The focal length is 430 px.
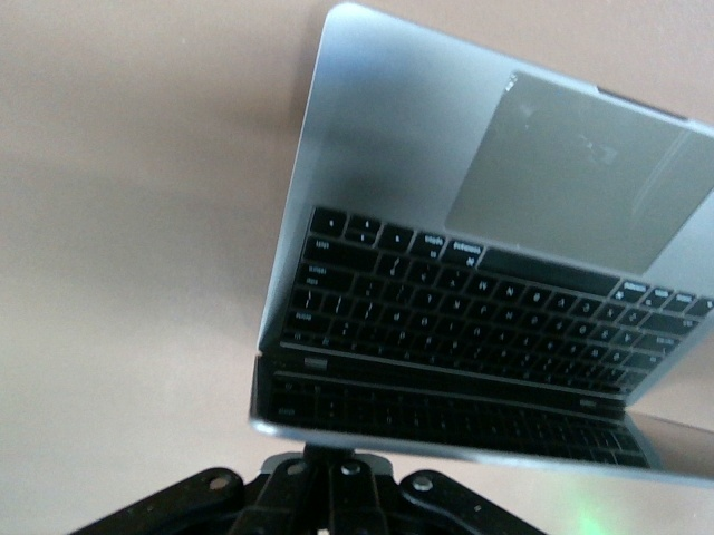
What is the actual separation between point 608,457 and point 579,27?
0.892ft

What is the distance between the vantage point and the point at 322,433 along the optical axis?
0.141 meters

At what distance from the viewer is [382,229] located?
235mm

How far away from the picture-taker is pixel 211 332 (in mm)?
279

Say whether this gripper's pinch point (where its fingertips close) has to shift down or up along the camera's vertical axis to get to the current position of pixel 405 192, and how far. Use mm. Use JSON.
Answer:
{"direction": "up", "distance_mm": 103}

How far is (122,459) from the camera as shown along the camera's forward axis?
359mm

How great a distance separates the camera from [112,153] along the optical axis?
8.13 inches

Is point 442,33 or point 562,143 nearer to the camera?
point 442,33

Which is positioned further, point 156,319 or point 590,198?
point 156,319

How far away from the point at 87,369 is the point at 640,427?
1.415 ft

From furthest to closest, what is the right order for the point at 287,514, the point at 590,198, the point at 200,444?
the point at 200,444
the point at 590,198
the point at 287,514

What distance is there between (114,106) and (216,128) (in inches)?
1.78

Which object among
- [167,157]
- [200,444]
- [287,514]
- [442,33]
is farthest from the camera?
[200,444]

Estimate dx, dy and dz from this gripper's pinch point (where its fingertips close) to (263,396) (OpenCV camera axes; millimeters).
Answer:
(-48, 13, 97)

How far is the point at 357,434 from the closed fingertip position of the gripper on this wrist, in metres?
0.101

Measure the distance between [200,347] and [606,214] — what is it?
260 mm

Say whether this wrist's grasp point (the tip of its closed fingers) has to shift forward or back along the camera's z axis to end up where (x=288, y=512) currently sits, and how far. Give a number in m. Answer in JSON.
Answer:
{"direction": "back", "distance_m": 0.071}

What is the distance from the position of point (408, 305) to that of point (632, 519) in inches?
17.38

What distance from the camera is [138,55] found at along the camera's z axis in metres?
0.182

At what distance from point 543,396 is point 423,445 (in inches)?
4.72

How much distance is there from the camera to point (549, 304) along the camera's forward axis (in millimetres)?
275

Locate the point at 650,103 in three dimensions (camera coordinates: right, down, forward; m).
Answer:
(0.140, -0.082, 0.206)

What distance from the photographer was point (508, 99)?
197 millimetres

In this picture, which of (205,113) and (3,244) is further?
(3,244)

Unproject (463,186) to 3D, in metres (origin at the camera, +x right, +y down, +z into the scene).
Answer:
(0.053, -0.044, 0.222)

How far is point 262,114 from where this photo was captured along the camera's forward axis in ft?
0.655

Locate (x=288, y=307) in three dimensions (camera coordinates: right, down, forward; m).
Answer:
(-0.044, 0.021, 0.264)
